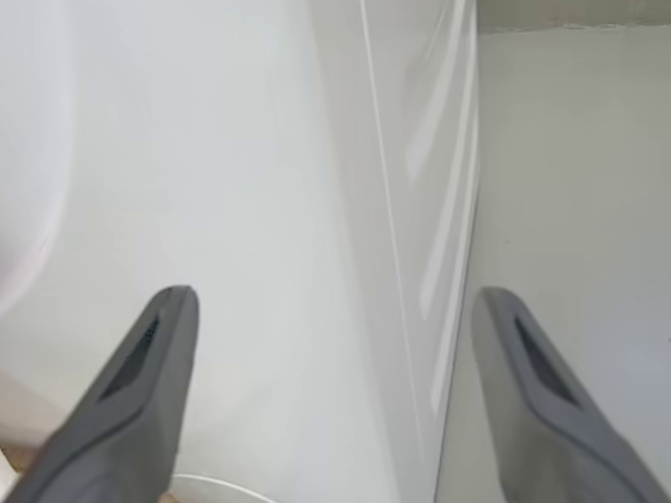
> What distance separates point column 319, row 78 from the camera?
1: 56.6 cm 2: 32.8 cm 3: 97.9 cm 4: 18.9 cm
4
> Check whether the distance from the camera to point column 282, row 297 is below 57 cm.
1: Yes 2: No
1
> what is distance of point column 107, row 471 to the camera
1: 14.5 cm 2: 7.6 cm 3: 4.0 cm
2
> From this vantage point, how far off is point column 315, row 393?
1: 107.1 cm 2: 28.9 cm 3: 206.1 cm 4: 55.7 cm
2
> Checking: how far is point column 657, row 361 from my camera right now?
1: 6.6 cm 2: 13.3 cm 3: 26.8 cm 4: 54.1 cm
4
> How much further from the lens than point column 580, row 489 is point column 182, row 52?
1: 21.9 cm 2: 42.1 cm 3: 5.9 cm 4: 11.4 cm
4
